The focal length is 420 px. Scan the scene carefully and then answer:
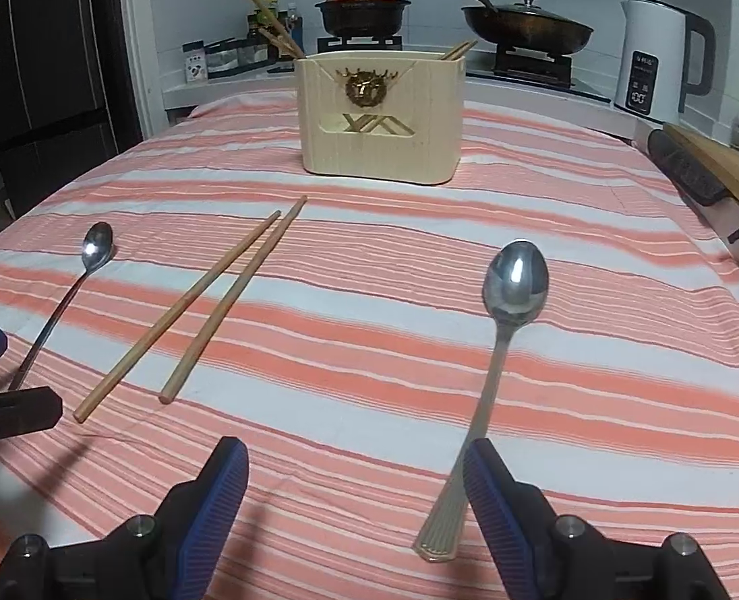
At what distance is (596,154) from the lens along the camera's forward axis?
20.26 inches

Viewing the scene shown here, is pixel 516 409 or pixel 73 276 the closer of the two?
pixel 516 409

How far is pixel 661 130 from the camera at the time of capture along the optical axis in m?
0.479

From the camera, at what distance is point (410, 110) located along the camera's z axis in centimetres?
35.3

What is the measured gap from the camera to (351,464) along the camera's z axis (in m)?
0.161

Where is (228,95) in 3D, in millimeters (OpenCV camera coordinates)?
(-305, -459, 799)

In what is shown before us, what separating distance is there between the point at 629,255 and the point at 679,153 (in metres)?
0.287

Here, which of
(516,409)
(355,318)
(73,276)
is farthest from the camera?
(73,276)

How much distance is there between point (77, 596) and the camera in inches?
2.00

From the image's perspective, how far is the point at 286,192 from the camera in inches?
15.17

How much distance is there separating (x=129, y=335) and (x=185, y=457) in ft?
0.349

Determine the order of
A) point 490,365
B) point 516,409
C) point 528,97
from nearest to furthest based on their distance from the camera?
point 516,409 → point 490,365 → point 528,97

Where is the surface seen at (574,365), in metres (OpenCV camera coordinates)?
(0.111, 0.034, 0.202)

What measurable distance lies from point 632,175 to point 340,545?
1.763ft

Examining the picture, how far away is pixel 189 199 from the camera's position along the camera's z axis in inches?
15.25

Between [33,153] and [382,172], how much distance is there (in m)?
1.347

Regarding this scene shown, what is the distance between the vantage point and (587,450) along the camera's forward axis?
16.1 centimetres

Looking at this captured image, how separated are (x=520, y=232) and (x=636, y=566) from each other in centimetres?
28.5

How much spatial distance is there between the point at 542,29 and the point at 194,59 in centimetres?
80.3

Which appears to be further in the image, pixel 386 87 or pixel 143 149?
pixel 143 149

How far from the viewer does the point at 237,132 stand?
0.586 m

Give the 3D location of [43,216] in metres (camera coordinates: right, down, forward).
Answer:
(-0.417, -0.118, 0.405)

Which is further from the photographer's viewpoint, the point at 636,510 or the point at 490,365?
the point at 490,365
